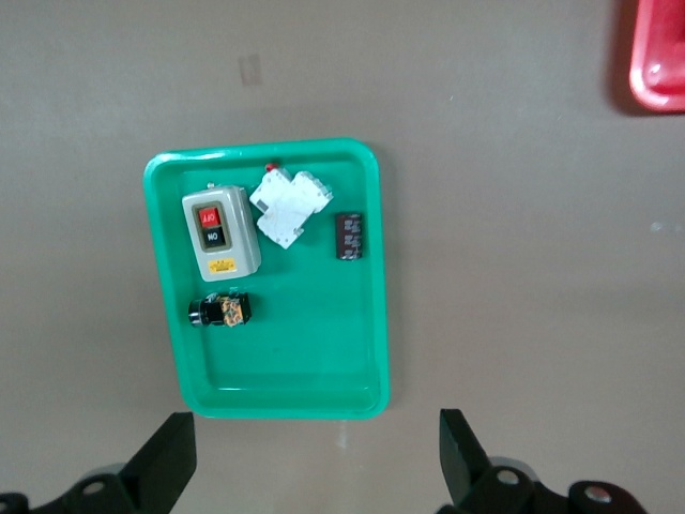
Prompt: Point to the green tray, then give the depth in metres.
Response: (x=353, y=354), 0.516 metres

Prompt: Locate the grey switch box with one point.
Response: (x=219, y=231)

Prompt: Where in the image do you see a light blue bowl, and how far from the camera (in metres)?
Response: This photo doesn't show any light blue bowl.

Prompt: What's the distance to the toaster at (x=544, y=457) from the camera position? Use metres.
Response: I can't spot any toaster.

Prompt: what is distance of the white breaker at (x=290, y=205) to the camera
Use metres.
Response: 0.440 metres

